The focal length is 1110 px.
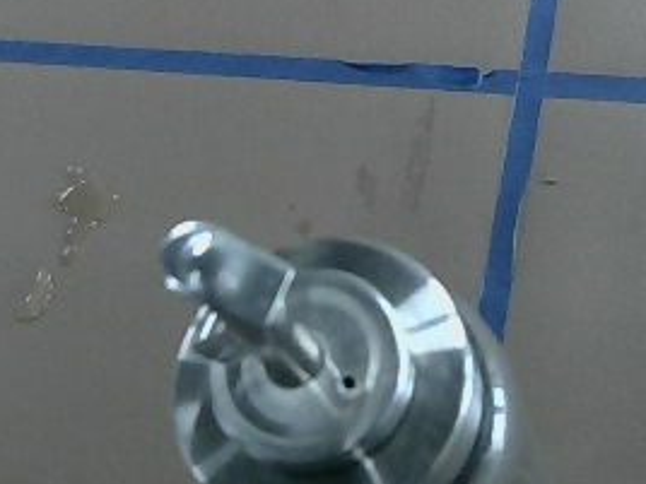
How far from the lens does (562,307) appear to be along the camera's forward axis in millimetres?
349

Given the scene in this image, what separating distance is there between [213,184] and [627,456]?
0.560 ft

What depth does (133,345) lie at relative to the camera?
383 mm

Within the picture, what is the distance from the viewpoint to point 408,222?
1.228 ft

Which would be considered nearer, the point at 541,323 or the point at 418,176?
the point at 541,323

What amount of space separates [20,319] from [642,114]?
0.23 metres

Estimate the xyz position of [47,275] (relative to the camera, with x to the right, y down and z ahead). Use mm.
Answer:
(-97, 12, 402)

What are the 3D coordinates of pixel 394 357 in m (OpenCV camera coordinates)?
(0.011, 0.018, 0.178)

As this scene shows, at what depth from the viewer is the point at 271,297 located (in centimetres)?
16.3

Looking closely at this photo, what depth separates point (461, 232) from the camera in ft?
1.21

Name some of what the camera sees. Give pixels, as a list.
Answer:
- clear bottle (355,434)

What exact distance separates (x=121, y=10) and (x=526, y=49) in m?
0.16

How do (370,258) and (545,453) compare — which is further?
(545,453)

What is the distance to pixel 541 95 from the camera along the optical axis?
38.0cm

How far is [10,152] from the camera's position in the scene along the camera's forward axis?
428mm

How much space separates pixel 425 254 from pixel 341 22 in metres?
0.10

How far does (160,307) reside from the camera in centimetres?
38.6
